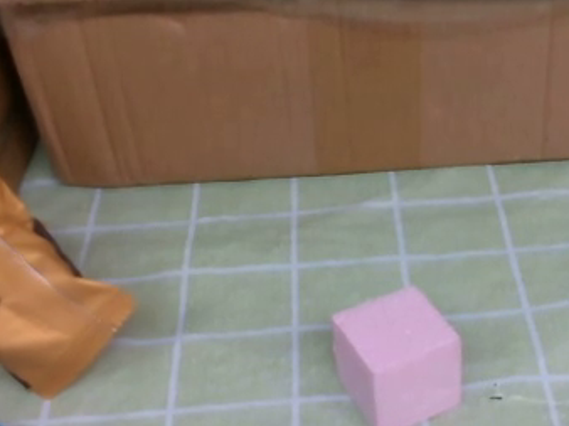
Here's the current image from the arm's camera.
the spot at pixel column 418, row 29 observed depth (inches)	20.1
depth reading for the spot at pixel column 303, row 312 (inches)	18.8
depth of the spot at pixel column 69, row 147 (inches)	22.0
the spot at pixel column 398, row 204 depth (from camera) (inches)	21.2
